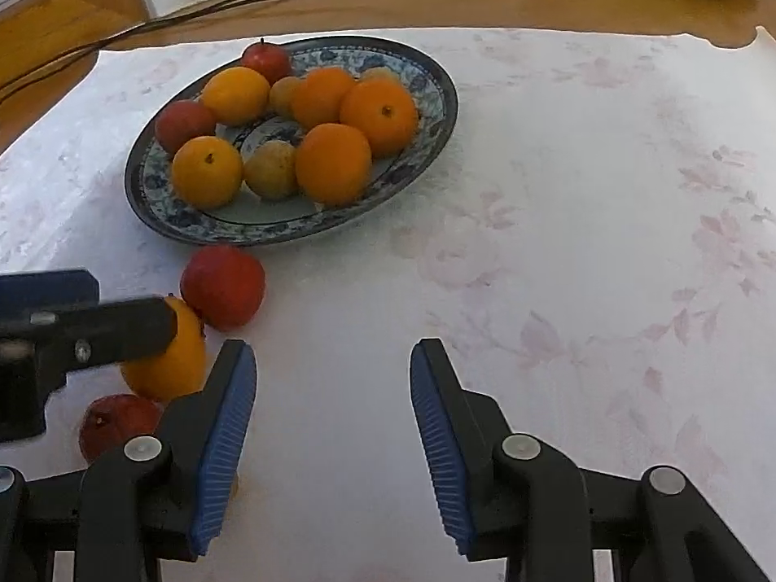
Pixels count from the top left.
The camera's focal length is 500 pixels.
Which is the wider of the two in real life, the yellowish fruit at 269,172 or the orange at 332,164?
The orange
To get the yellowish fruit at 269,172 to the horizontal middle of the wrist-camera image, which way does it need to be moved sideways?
Right
